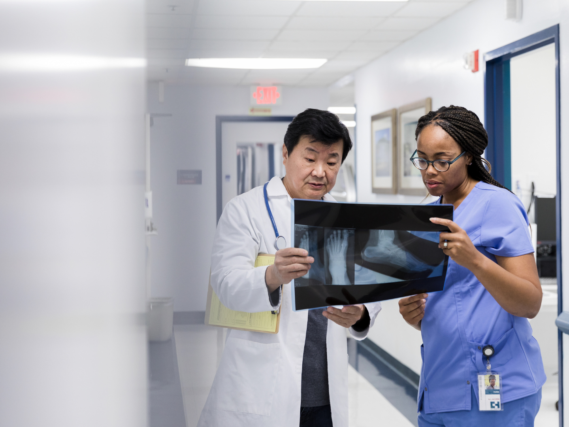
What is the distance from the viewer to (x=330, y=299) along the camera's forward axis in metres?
0.88

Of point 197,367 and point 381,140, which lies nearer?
point 197,367

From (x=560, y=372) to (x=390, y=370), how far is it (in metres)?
2.03

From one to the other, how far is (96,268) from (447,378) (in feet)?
3.52

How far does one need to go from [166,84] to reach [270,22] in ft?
11.2

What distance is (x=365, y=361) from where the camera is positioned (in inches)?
181

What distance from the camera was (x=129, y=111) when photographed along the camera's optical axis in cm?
36

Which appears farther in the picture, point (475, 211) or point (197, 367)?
point (475, 211)

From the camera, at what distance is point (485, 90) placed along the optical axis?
3.18 meters

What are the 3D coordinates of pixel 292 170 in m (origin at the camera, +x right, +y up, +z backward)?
(0.02, 0.09, -1.19)

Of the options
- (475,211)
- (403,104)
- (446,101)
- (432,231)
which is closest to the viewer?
(432,231)

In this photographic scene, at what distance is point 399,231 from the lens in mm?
926

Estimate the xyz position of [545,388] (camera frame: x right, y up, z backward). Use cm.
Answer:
(182, -122, -372)

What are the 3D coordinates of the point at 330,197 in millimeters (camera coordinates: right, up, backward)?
(108, 37, -1269)

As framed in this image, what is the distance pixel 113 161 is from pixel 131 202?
0.06m

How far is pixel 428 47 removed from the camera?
3.99 meters

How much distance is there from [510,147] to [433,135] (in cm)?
228

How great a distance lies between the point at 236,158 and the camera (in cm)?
660

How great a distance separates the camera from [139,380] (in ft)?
1.24

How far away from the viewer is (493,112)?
3.18 m

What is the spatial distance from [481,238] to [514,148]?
10.5ft

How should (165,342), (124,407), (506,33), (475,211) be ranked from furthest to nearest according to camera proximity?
(506,33), (475,211), (165,342), (124,407)

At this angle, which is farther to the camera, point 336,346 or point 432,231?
point 336,346
